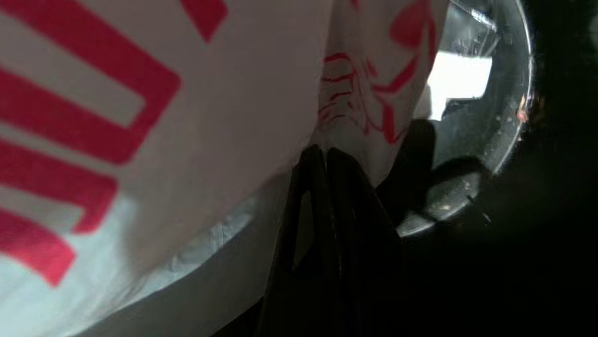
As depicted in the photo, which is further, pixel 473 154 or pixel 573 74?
pixel 473 154

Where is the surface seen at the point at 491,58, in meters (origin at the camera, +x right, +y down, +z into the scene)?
(0.102, -0.058, 0.201)

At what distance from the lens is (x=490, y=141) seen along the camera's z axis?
214 millimetres

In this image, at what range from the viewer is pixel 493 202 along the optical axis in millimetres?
207

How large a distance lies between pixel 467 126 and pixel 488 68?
0.107 ft

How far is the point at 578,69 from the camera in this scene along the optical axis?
0.561 feet

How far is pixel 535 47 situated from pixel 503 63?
16 mm

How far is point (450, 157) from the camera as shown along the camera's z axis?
8.73 inches

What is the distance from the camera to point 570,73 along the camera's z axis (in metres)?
0.177

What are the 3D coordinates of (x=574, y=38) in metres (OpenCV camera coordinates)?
(0.123, -0.058, 0.170)

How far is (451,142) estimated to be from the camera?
219 millimetres

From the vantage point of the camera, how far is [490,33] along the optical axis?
0.647 feet

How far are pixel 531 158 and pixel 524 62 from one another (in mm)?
50

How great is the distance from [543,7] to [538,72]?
32mm

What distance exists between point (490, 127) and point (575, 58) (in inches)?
2.05

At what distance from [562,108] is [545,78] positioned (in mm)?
19

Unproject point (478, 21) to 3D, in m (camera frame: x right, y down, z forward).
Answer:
(0.093, -0.076, 0.197)

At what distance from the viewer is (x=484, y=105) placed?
0.689 feet

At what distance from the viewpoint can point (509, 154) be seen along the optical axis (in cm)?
21.0
